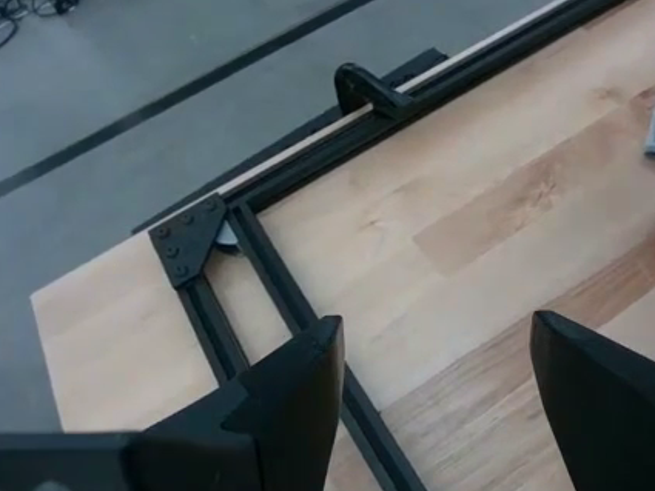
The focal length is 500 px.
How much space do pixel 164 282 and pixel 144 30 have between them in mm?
2051

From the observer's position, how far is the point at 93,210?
5.484 ft

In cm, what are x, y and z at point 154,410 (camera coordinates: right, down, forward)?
(-11.4, 11.0, 34.8)

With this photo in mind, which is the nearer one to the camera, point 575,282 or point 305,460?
point 305,460

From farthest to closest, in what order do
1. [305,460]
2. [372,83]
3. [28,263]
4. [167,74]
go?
[167,74], [28,263], [372,83], [305,460]

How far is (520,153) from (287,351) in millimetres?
352

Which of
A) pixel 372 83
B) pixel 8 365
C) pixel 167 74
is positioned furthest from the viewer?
pixel 167 74

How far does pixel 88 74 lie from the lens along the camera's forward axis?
6.747ft

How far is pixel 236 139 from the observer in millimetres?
1686

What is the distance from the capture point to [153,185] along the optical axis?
5.471ft

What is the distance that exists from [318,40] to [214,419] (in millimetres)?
1952

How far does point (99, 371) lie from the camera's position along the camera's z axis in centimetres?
37.4

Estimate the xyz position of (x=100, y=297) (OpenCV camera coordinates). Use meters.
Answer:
(-0.172, 0.041, 0.407)

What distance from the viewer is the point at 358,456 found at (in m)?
0.299

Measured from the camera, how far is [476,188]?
14.88 inches

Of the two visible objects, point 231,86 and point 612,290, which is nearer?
point 612,290

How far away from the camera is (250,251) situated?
0.373 m

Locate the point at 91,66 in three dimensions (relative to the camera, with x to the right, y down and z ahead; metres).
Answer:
(-0.917, -0.703, 2.082)

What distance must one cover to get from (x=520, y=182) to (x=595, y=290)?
0.102 m

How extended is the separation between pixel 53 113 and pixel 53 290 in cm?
182.6

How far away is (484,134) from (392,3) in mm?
1688

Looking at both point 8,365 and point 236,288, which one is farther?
point 8,365

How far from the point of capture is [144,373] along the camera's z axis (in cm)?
36.4
